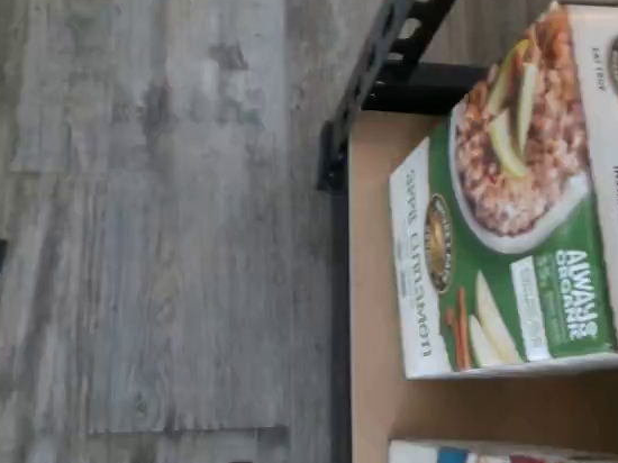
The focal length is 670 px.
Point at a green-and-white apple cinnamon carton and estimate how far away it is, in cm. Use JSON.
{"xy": [524, 206], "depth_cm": 25.6}
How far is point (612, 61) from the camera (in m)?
0.239
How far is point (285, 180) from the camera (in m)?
0.512
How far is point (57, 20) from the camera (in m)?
0.525
